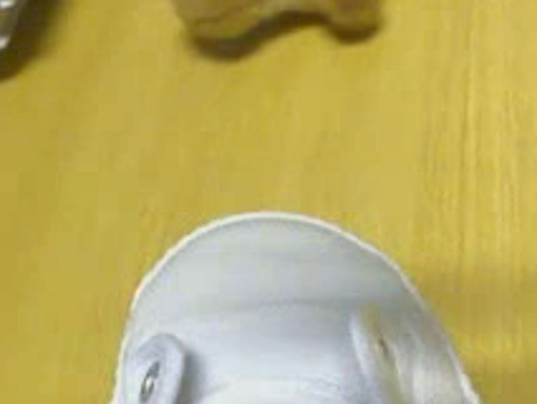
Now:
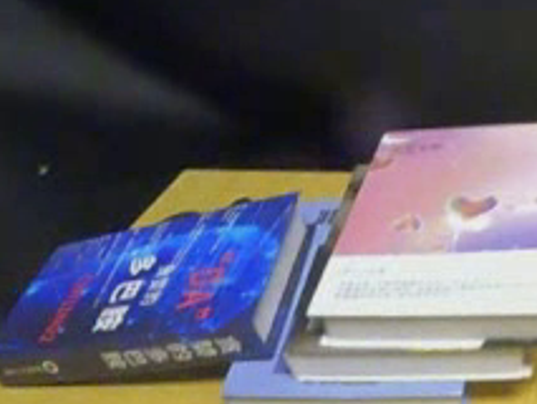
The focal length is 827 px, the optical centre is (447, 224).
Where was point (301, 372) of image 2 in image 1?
out of view
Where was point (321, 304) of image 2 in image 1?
out of view
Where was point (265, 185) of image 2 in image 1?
out of view
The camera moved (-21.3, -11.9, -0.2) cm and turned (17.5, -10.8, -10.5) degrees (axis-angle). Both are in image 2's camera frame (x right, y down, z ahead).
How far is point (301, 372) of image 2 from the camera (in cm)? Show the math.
Same point in image 1: out of view, so can't triangulate
Estimated depth ≈ 51.1 cm
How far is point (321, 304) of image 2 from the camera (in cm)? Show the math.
Same point in image 1: out of view, so can't triangulate
Estimated depth ≈ 49.1 cm
